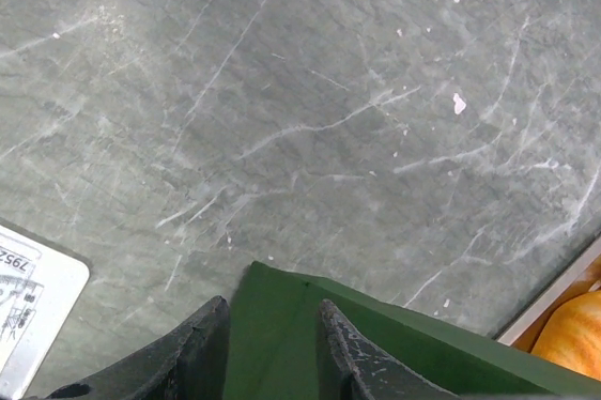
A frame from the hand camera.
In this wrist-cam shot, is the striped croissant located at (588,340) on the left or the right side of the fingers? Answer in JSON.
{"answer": "right"}
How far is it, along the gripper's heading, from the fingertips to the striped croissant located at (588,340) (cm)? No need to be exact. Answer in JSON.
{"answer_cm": 8}
